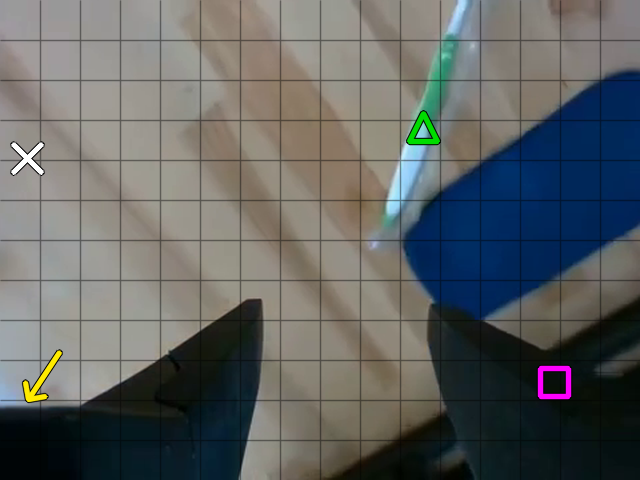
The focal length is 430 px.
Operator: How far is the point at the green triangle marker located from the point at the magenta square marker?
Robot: 22.8 centimetres
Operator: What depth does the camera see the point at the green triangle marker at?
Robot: 27.3 centimetres
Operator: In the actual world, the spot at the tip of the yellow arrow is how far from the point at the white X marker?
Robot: 18.7 centimetres
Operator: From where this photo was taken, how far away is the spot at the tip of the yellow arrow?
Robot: 32.2 centimetres
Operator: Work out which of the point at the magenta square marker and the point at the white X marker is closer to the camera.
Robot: the point at the magenta square marker
